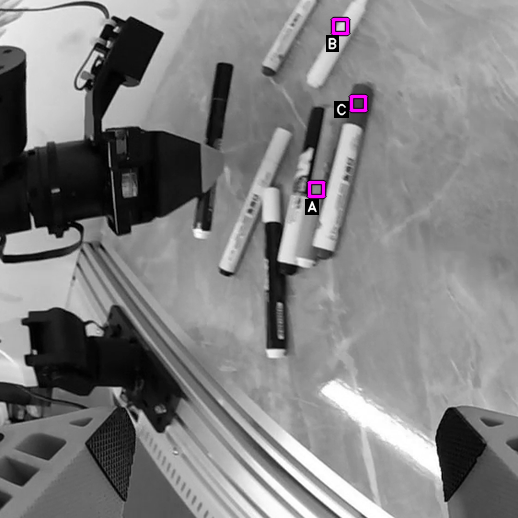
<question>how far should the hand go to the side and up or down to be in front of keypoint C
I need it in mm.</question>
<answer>About 58 millimeters to the right and 47 millimeters up.</answer>
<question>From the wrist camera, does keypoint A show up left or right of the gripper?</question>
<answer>From what I can see, right.</answer>
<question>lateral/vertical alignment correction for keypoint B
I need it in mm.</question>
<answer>Approximately 52 millimeters to the right and 116 millimeters up.</answer>
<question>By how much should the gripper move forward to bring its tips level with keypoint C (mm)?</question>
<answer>About 254 millimeters along the axis.</answer>
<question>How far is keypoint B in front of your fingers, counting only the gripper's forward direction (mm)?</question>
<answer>Estimated 325 millimeters.</answer>
